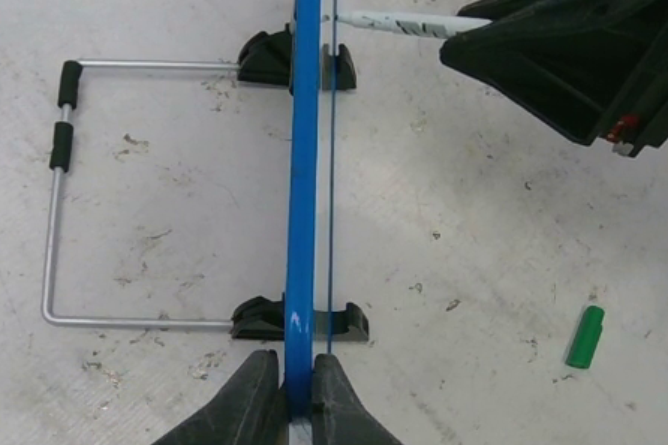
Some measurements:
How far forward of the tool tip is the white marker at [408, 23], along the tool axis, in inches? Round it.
It's 8 inches.

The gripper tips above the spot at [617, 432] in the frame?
Yes.

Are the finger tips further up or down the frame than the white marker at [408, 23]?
In the frame, the finger tips appear further down.

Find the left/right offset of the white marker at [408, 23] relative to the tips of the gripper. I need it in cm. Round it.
It's 5 centimetres to the right.

